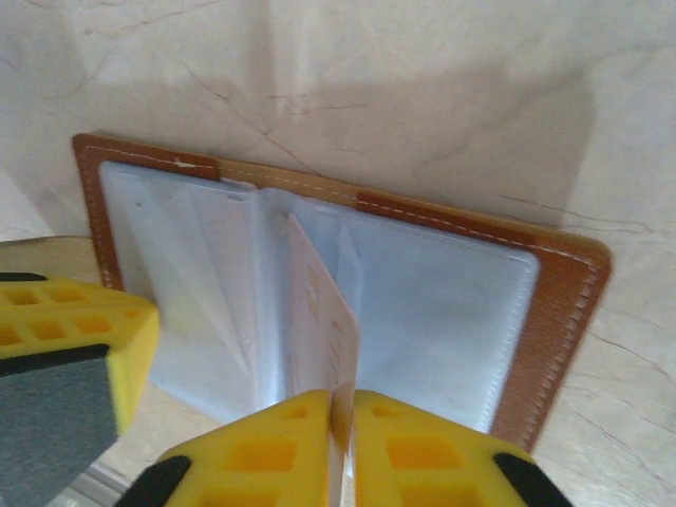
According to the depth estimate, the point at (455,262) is 10 cm from the camera.
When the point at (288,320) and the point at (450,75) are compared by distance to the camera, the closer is the point at (450,75).
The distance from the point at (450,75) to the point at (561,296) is 5 cm.
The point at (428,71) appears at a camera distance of 9 cm.
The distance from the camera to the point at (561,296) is 9 cm.
